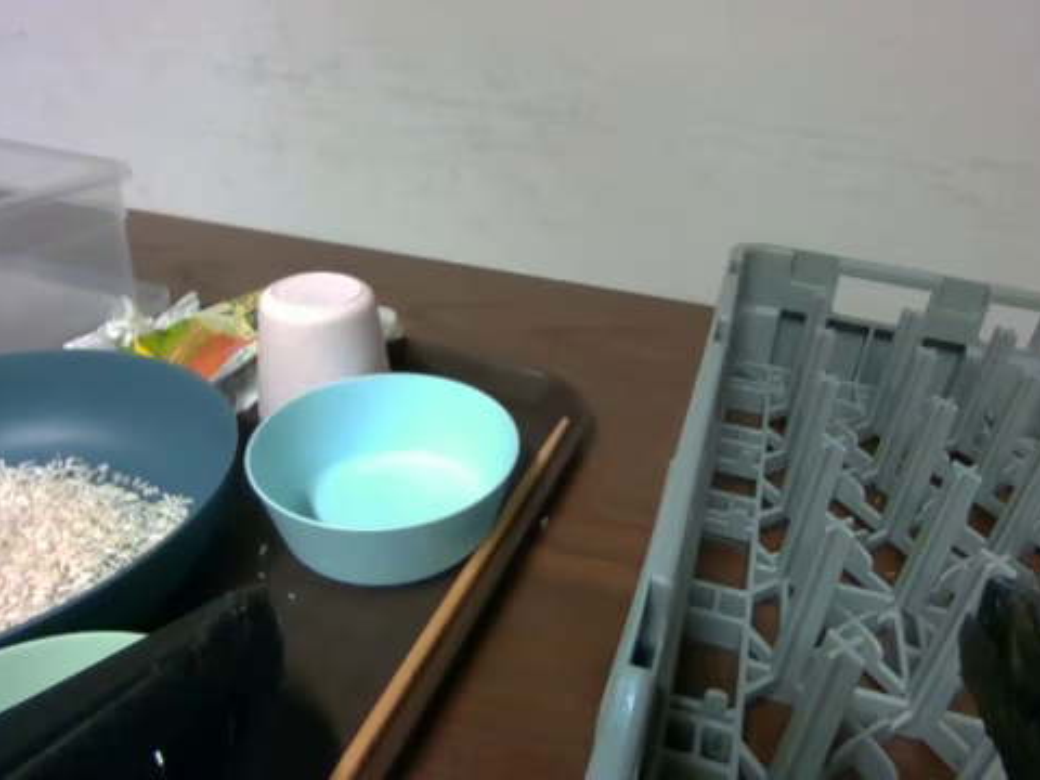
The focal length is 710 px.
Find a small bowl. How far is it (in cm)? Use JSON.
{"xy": [384, 453], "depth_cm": 37.3}
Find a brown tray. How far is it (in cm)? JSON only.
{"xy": [349, 627], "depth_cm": 28.3}
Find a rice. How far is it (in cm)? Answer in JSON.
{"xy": [37, 529], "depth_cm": 30.0}
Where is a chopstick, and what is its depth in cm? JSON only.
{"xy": [384, 713], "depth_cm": 24.8}
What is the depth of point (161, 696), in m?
0.072
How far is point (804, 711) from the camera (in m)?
0.228
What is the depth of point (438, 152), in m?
0.599
